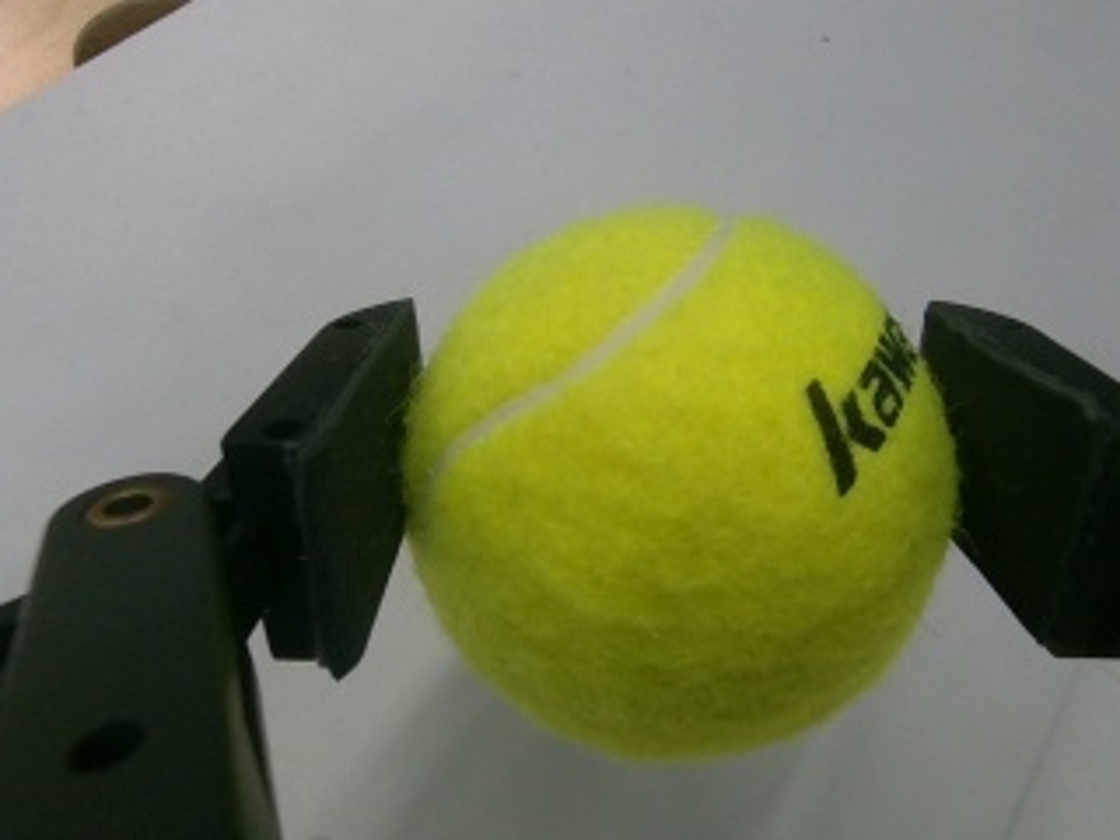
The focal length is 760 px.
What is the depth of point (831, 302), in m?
0.09
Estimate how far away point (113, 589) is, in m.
0.06
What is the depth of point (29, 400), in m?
0.17
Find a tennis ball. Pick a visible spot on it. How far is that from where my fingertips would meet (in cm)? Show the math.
Where the fingertips would meet: at (652, 387), depth ≈ 10.8 cm
Tennis ball: at (677, 456), depth ≈ 7.8 cm
Forward = object depth - fingertip depth = 7.8 - 10.8 = -3.0 cm
Right of the fingertips ≈ 0.1 cm
Down from the fingertips ≈ 0.8 cm
Total distance = sqrt(forward^2 + right^2 + down^2) = sqrt((-3.0)^2 + 0.1^2 + 0.8^2) = 3.1 cm
